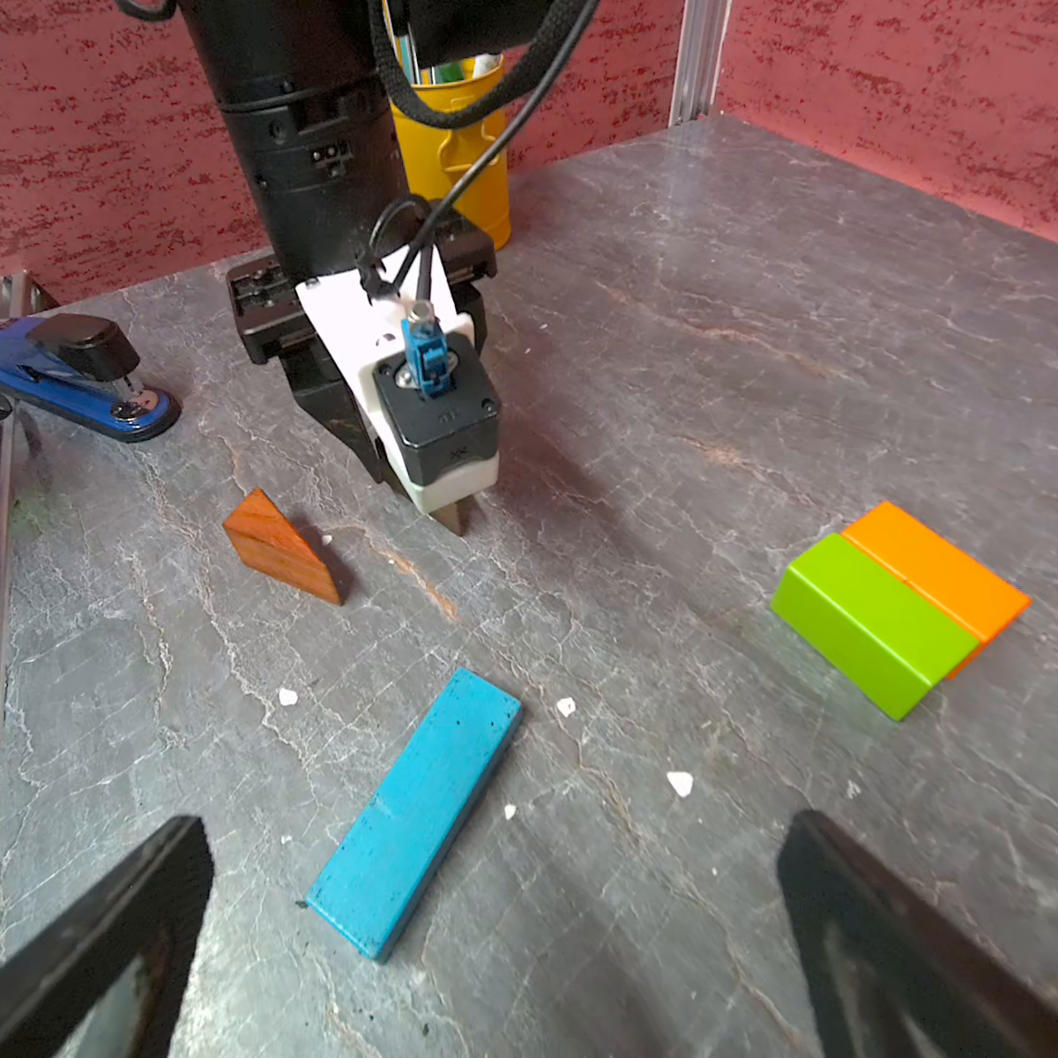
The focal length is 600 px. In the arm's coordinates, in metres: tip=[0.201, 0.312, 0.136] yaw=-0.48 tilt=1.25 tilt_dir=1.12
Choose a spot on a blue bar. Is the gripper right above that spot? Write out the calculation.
Blue bar: at (414, 812)
Where the gripper would land: (520, 999)
Error right in the picture ≈ -0.034 m
Error up in the picture ≈ 0.046 m
Picture right, in the arm's axes = (cos(yaw), sin(yaw)) = (cos(-0.48), sin(-0.48)) = (0.887, -0.462)
Picture up, in the arm's axes = (-sin(yaw), cos(yaw)) = (0.462, 0.887)
Move = error right × picture right + error up × picture up = -0.034 × (0.887, -0.462) + 0.046 × (0.462, 0.887) = (-0.009, 0.057) m
Goal = tip + move = (0.201, 0.312) + (-0.009, 0.057) = (0.192, 0.369) m
Distance to move = √((-0.009)² + 0.057²) = 0.058 m
Lined up (within 0.02 m)? 0.058 ≥ 0.02, so no
